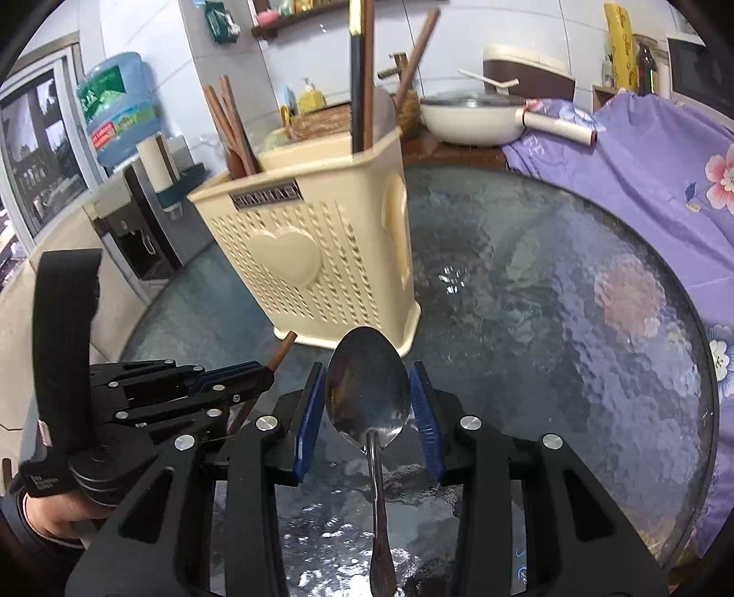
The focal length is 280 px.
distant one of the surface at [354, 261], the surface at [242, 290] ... the surface at [242, 290]
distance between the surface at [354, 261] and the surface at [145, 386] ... 15.2 cm
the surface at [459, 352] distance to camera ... 21.3 cm
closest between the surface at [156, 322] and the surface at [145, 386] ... the surface at [145, 386]
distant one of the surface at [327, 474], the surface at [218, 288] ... the surface at [218, 288]
